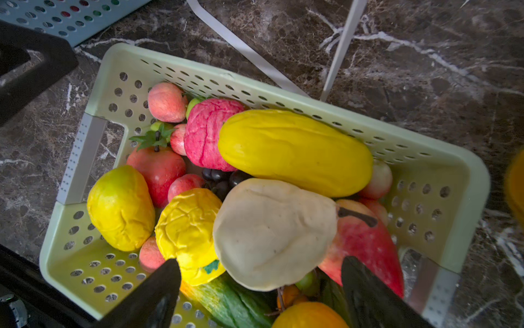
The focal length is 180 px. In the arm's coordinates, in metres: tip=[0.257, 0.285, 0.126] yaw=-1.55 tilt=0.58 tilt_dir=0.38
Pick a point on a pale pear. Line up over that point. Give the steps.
Pale pear: pixel (272, 235)
Going straight down, the gripper lands at: (262, 262)
Error right in the image ≈ 0.005 m
Error up in the image ≈ 0.013 m
Image right, in the arm's axes = (cos(yaw), sin(yaw)) = (cos(-1.55), sin(-1.55)) = (0.021, -1.000)
Image up, in the arm's axes = (-sin(yaw), cos(yaw)) = (1.000, 0.021)
Move = error right × image right + error up × image up = 0.005 × (0.021, -1.000) + 0.013 × (1.000, 0.021) = (0.013, -0.005) m
New position = tip + move = (0.257, 0.285) + (0.013, -0.005) = (0.270, 0.280) m
Distance to move = √(0.013² + (-0.005)²) = 0.014 m
Lined up to begin with (within 0.02 m)? 0.014 < 0.02, so yes
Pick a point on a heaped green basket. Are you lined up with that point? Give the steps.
Heaped green basket: pixel (453, 170)
Going straight down, the gripper lands at: (262, 262)
Error right in the image ≈ 0.115 m
Error up in the image ≈ 0.048 m
Image right, in the arm's axes = (cos(yaw), sin(yaw)) = (cos(-1.55), sin(-1.55)) = (0.021, -1.000)
Image up, in the arm's axes = (-sin(yaw), cos(yaw)) = (1.000, 0.021)
Move = error right × image right + error up × image up = 0.115 × (0.021, -1.000) + 0.048 × (1.000, 0.021) = (0.050, -0.114) m
New position = tip + move = (0.257, 0.285) + (0.050, -0.114) = (0.307, 0.171) m
Distance to move = √(0.050² + (-0.114)²) = 0.124 m
Lined up (within 0.02 m)? 0.124 ≥ 0.02, so no
